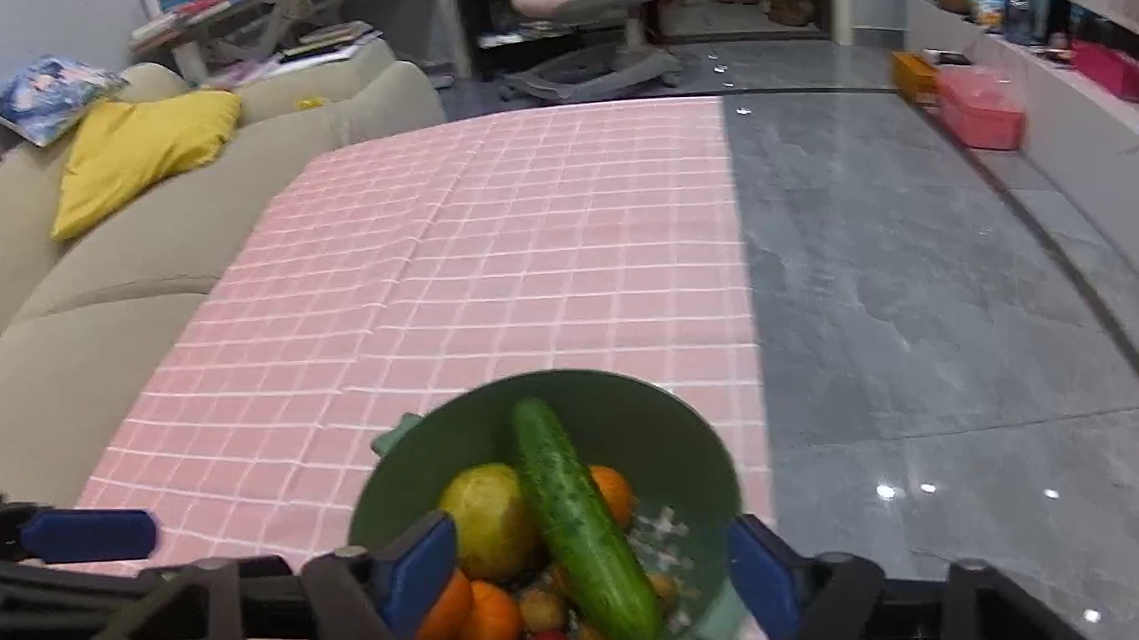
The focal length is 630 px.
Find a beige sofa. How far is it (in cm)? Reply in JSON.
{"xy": [60, 282], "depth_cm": 84.8}
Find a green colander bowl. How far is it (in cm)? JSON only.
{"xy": [704, 458], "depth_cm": 32.3}
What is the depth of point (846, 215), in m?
1.36
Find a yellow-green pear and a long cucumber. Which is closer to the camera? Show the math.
Yellow-green pear: at (490, 516), depth ~ 32.6 cm
Long cucumber: at (582, 525), depth ~ 29.1 cm
Depths: 29.1 < 32.6
Answer: long cucumber
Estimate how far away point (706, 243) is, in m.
0.59
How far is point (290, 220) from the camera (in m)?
0.79
